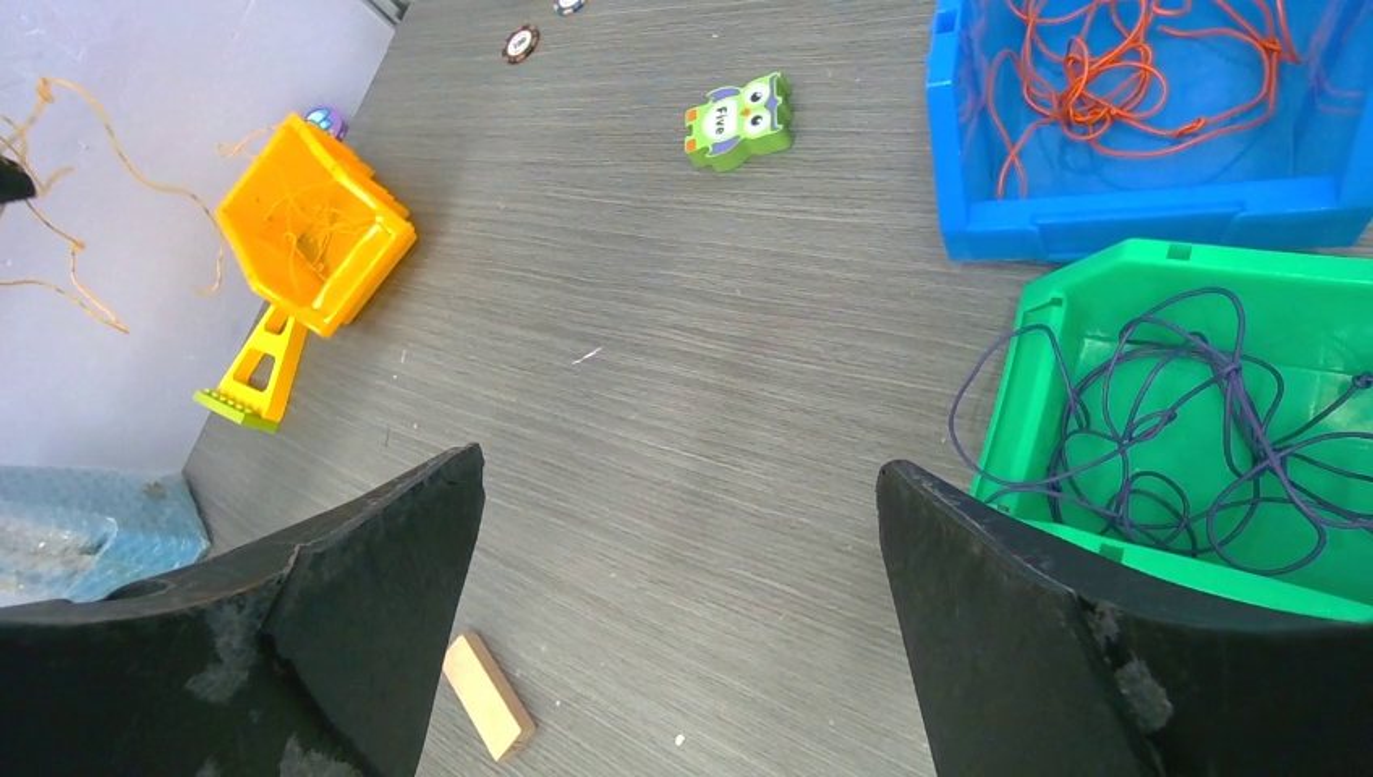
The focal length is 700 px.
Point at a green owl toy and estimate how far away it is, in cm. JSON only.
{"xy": [735, 125], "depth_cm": 45.0}
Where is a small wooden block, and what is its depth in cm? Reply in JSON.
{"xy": [502, 721], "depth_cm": 39.8}
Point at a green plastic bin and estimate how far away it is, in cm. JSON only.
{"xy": [1304, 292], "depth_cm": 23.5}
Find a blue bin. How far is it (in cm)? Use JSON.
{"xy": [1265, 186], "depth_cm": 26.6}
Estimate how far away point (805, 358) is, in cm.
39.5
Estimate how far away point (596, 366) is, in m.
0.465
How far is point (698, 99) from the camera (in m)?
0.498
